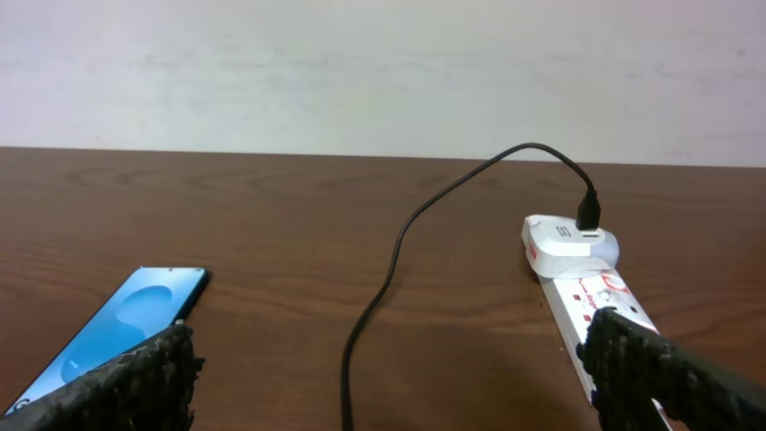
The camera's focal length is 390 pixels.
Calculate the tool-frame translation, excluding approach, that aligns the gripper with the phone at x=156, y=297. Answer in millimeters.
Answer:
Go 199 mm left and 138 mm down.
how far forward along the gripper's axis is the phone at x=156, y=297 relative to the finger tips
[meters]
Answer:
Close to 0.207 m.
